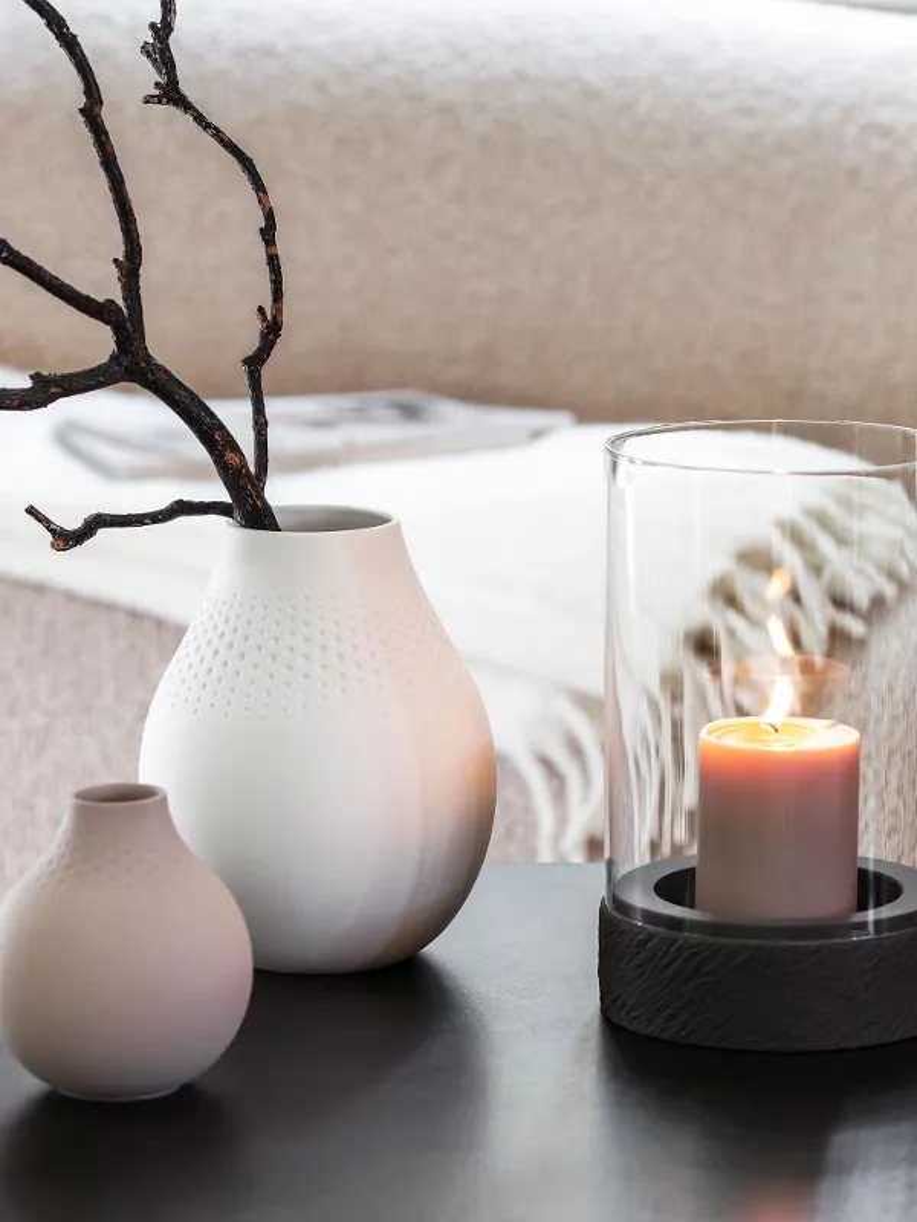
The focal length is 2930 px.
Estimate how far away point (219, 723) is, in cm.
130.5
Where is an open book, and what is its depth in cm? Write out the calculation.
Location: (303, 433)
Edges: (64, 446), (569, 419)
Size in pixels = sqrt((569 - 64)^2 + (446 - 419)^2) = 506 px
Actual size ≈ 33.7 cm
Depth = focal length * actual size / size in pixels = 2930 * 33.7 / 506 = 195.1 cm
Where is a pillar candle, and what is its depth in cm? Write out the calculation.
Location: (778, 819)
Edges: (774, 918), (783, 720)
Size in pixels = sqrt((783 - 774)^2 + (918 - 720)^2) = 198 px
Actual size ≈ 8.5 cm
Depth = focal length * actual size / size in pixels = 2930 * 8.5 / 198 = 125.8 cm
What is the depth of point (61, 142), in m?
1.930
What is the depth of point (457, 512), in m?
1.934
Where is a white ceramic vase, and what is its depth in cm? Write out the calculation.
Location: (324, 746)
Edges: (288, 512), (361, 966)
Size in pixels = sqrt((361 - 288)^2 + (966 - 512)^2) = 460 px
Actual size ≈ 20.6 cm
Depth = focal length * actual size / size in pixels = 2930 * 20.6 / 460 = 131.2 cm
